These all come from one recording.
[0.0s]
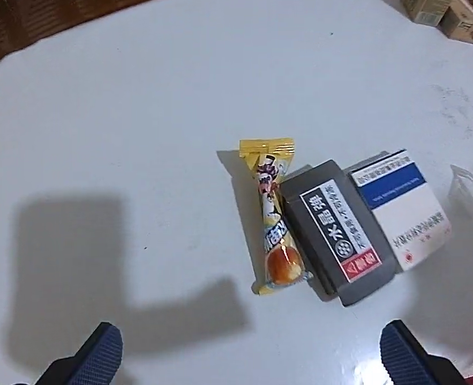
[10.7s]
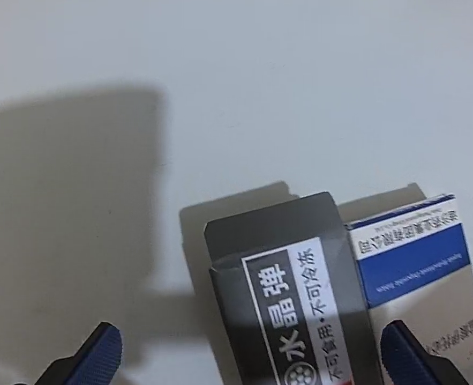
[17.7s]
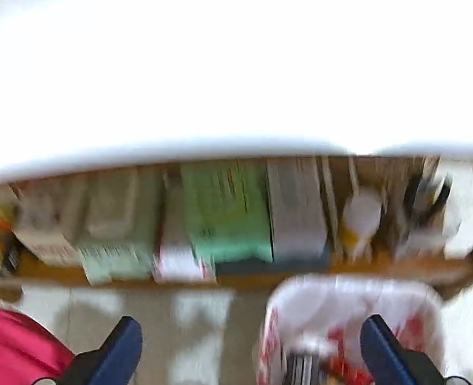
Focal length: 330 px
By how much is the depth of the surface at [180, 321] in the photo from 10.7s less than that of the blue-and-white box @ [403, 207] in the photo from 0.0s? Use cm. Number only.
10.0
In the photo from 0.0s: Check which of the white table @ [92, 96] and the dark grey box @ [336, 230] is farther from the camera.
white table
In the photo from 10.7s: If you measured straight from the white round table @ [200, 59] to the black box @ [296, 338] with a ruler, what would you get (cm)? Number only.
12.9
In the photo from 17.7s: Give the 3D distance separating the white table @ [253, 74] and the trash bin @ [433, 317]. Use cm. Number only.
36.9
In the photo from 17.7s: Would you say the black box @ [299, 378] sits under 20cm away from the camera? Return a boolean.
false
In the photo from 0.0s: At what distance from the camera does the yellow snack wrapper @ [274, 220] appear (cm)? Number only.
21.2
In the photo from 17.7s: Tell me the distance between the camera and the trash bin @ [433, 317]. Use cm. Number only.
33.3
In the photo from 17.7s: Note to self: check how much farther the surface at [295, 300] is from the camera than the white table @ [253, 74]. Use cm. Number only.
24.7
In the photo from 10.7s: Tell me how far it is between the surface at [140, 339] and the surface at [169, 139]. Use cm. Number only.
8.5
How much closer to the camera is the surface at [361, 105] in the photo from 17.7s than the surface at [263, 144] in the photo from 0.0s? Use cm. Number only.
11.8
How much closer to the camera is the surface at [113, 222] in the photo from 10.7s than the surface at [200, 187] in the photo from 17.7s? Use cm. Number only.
31.7
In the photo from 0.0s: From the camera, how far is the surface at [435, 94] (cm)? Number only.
29.4
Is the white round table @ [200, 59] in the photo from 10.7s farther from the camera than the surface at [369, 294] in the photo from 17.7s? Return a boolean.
false
